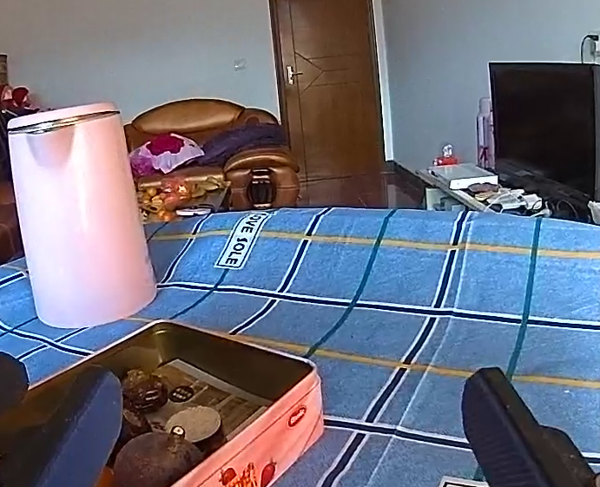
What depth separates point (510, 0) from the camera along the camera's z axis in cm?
208.9

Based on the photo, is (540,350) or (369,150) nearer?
(540,350)

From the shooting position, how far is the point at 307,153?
4525 millimetres

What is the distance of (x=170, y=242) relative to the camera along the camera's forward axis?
632 mm

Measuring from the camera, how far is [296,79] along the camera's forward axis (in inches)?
171.04

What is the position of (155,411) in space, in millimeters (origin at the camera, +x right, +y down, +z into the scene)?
(-100, 118, 352)

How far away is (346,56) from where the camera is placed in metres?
4.339

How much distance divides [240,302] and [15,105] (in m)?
4.091

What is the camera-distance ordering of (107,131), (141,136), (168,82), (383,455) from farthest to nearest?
(168,82) → (141,136) → (107,131) → (383,455)

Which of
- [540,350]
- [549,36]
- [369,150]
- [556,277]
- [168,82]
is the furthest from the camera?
[369,150]

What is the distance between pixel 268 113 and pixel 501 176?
2.302 metres

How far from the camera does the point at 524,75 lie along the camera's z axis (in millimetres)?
1805

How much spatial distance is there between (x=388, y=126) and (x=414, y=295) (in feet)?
13.948

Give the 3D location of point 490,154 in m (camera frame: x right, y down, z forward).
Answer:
(0.886, -0.412, 2.354)

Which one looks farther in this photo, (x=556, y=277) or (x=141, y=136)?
(x=141, y=136)

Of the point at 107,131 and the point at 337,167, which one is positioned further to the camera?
the point at 337,167

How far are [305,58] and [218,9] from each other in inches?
32.97

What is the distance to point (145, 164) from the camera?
3473 millimetres

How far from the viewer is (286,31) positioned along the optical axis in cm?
421.5

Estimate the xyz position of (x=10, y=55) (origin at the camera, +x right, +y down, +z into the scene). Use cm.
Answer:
(-249.4, -161.9, 392.2)

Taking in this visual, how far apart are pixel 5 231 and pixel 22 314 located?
232.5 cm

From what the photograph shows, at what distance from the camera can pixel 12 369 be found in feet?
0.483

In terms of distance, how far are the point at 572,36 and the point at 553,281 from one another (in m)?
1.684
